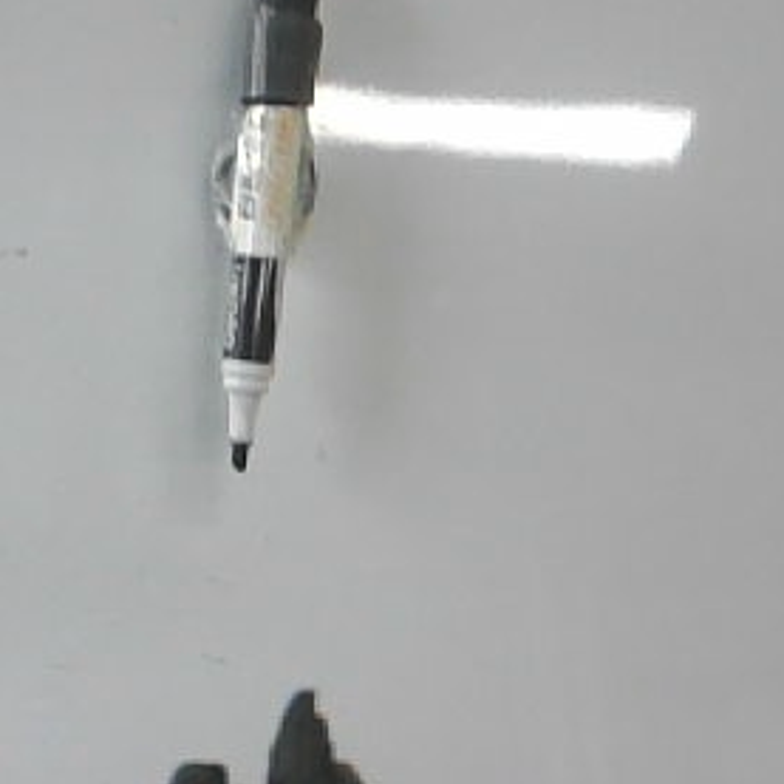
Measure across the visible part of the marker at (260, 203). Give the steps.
Actual size ≈ 1.9 cm
Endpoints: (231, 200), (301, 209)
Apparent size = sqrt((301 - 231)^2 + (209 - 200)^2) = 71 px
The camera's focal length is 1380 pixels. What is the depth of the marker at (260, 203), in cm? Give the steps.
Distance = focal length * actual size / apparent size = 1380 * 1.9 / 71 = 36.9 cm
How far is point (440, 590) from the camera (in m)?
0.425
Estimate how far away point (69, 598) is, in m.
0.414
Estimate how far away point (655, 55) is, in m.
0.394
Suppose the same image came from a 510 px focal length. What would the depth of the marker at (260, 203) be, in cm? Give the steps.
Distance = focal length * actual size / apparent size = 510 * 1.9 / 71 = 13.6 cm
